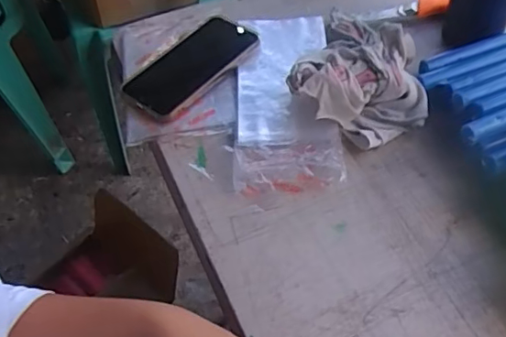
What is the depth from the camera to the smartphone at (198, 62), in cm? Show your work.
Edge pixels: (137, 109), (246, 26)
Actual size parallel to the image plane ≈ 15.3 cm
Size in pixels = √((246 − 137)² + (109 − 26)²) = 137 px
Focal length ≈ 520 px
Distance = focal length × actual size ÷ size in pixels = 520 × 15.3 ÷ 137 = 58.1 cm
